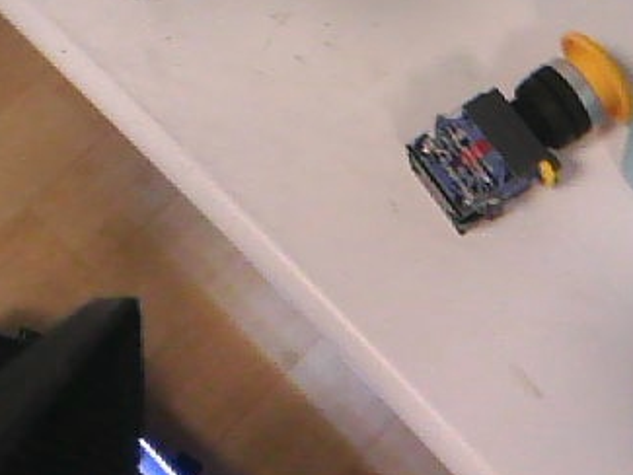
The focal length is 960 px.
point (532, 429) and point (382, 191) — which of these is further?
point (382, 191)

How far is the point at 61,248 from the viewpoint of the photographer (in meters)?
1.08

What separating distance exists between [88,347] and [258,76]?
11.35 inches

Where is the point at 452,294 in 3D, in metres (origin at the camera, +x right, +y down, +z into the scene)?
(0.050, 0.021, 0.351)

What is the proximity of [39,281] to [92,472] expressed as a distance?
1.00 metres

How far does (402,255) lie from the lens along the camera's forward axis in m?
0.36

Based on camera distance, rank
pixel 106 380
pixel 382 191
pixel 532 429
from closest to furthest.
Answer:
1. pixel 106 380
2. pixel 532 429
3. pixel 382 191

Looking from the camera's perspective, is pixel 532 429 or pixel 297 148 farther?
pixel 297 148

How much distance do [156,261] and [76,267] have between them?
0.09 meters

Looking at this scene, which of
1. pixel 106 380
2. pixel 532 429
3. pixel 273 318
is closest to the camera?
pixel 106 380

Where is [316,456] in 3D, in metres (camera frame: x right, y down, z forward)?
(0.002, 0.248, 1.136)

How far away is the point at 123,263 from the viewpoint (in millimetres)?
1070

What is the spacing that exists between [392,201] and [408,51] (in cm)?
6.3

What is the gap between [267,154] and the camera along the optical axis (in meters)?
0.37

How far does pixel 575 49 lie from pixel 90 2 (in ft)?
0.65

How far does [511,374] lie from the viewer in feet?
1.12

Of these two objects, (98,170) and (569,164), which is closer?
(569,164)

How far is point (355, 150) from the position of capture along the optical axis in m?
0.37

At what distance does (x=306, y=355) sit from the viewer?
1.09 m

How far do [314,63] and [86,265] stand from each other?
2.434 feet

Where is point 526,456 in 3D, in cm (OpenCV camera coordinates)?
(7.3, 7.5, 33.6)

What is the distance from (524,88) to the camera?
0.34 metres

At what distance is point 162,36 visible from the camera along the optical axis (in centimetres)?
38.9
